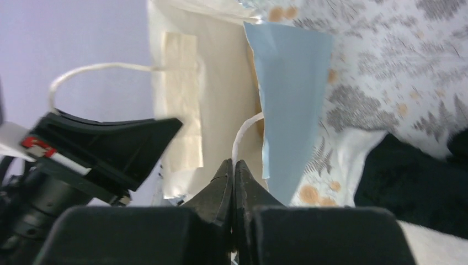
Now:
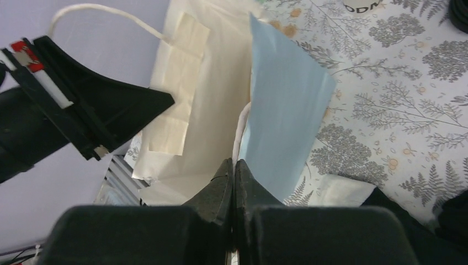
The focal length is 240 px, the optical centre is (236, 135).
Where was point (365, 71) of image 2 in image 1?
[363, 30]
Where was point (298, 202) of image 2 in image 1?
[321, 161]
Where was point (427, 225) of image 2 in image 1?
[443, 158]
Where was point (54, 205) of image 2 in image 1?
hidden
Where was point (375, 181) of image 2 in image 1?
[387, 127]
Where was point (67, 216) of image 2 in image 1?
on the gripper
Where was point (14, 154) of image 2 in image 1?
moved
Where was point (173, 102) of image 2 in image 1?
moved
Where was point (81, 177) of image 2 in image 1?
hidden
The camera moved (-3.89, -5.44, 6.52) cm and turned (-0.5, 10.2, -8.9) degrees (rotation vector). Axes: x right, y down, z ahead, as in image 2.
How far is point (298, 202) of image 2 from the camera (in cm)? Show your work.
In image 1: (321, 161)
Lens distortion: small
With the camera's turn undone = (321, 161) rotated by (0.5, -10.2, 8.9) degrees = (271, 167)
Disparity in y = 167 − 202 = -35 px
Pixels from centre = 167 − 135 = 32 px
Depth = (focal length × move down − pixels from centre × move ahead) / disparity = (240 × (-5.44) − 32 × 6.52) / (-35) = (-1305.6 − 208.64) / (-35) = -1514.24 / (-35) = 43.3 cm
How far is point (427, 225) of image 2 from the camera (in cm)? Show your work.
In image 1: (443, 158)
Lens distortion: small
With the camera's turn undone = (443, 158) rotated by (0.5, -10.2, 8.9) degrees = (373, 178)
Disparity in x = 373 − 427 = -54 px
Pixels from centre = 373 − 236 = 137 px
Depth = (focal length × move right − pixels from centre × move ahead) / disparity = (240 × (-3.89) − 137 × 6.52) / (-54) = (-933.6 − 893.24) / (-54) = -1826.84 / (-54) = 33.8 cm
